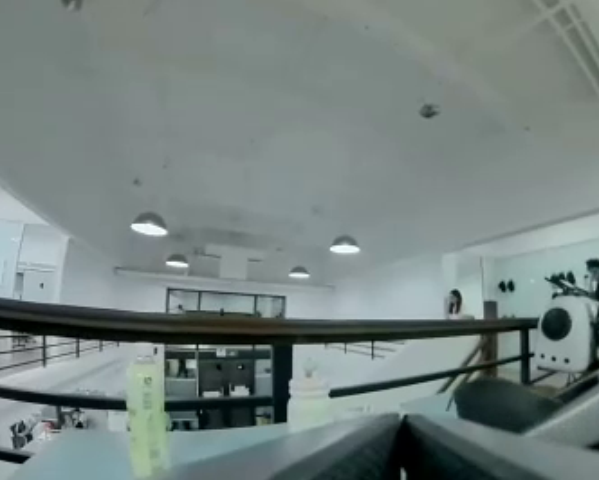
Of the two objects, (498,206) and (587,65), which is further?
(498,206)

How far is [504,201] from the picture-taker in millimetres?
2947

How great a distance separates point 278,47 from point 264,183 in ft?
9.159

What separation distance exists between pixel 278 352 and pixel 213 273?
20.859 ft

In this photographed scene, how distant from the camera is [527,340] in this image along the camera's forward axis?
1118mm

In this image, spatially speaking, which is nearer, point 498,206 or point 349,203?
point 498,206

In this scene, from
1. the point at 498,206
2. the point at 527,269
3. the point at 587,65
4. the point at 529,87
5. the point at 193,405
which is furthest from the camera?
the point at 527,269

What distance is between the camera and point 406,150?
3.883 metres

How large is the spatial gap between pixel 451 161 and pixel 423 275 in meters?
2.144

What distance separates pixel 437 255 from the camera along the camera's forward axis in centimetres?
445.7

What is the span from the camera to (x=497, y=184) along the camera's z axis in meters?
3.070

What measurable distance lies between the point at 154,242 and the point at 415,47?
260.35 inches

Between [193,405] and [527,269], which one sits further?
[527,269]

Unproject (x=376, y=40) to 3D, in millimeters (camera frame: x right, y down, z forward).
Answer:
(595, -1967, 2360)

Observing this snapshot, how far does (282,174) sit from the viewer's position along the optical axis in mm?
4958

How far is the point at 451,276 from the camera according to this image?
4.117 meters

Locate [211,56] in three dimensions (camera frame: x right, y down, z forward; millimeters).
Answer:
(-1040, -1955, 2869)

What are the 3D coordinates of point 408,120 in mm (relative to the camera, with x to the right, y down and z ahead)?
(1321, -1622, 3292)

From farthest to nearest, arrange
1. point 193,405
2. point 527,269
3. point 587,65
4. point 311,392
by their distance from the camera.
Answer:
point 527,269
point 587,65
point 193,405
point 311,392

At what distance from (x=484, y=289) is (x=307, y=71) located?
15.676 feet

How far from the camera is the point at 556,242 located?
339.1 centimetres

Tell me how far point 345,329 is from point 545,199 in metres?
3.266

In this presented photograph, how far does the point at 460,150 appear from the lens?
3.617 meters
